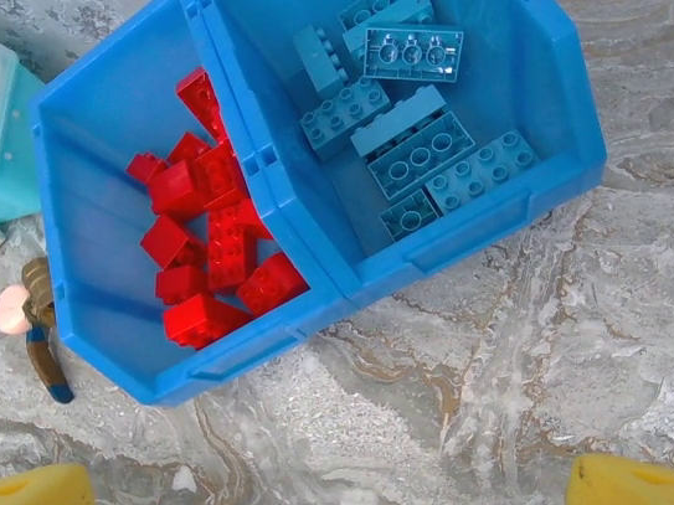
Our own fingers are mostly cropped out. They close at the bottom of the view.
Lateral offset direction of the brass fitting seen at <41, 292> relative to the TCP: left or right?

left

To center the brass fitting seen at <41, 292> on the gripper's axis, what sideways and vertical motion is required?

left: 24.4 cm, then down: 10.0 cm

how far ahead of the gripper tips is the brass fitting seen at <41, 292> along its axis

roughly 30.9 cm

